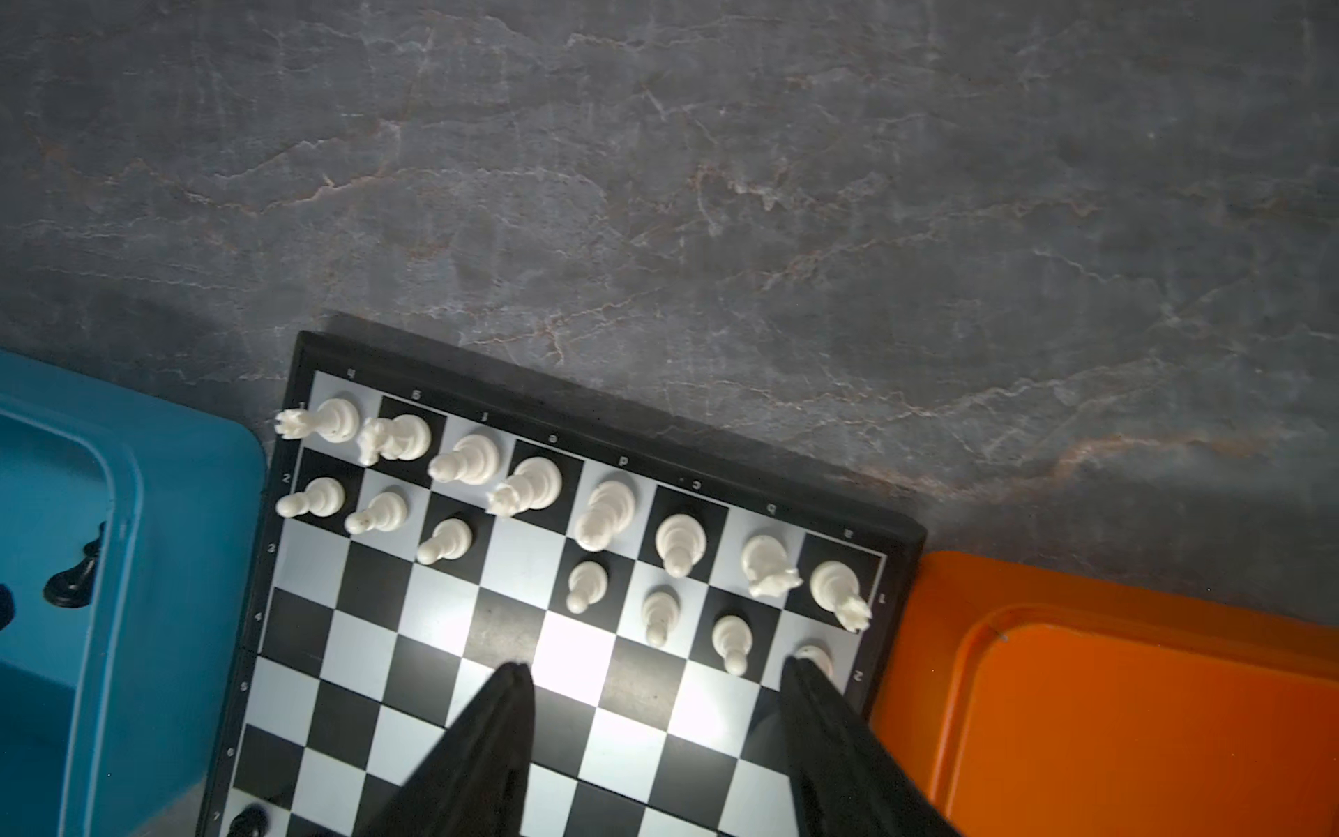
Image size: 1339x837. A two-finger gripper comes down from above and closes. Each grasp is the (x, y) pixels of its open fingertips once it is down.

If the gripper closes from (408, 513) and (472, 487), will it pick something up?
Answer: No

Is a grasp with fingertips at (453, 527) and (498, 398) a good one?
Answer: Yes

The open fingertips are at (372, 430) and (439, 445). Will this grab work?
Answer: Yes

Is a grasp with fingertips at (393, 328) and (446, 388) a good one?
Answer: No

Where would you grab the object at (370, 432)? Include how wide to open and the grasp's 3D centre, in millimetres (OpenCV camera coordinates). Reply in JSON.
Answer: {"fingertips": [[381, 406], [433, 467]], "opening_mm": 33, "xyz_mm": [-104, 8, 197]}

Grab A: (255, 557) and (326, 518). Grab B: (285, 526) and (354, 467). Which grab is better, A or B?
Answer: B

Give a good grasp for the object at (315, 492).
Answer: [[301, 471], [342, 524]]

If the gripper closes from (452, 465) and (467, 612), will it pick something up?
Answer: No

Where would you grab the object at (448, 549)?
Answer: [[411, 561], [493, 520]]

